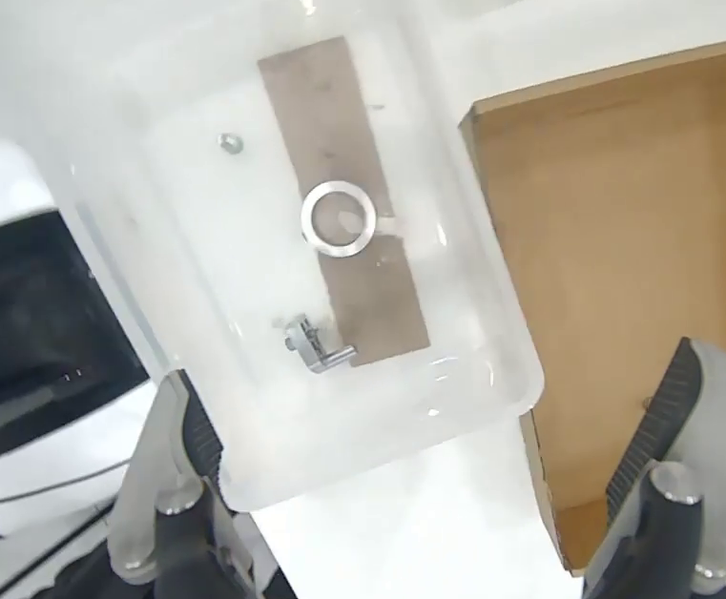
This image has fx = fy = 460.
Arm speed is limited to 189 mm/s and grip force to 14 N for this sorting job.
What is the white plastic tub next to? The white plastic tub is next to an open cardboard box.
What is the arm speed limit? 189 mm/s
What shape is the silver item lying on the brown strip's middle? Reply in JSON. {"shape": "ring"}
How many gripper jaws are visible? Two jaws
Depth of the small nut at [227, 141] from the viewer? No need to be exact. About 0.32 m.
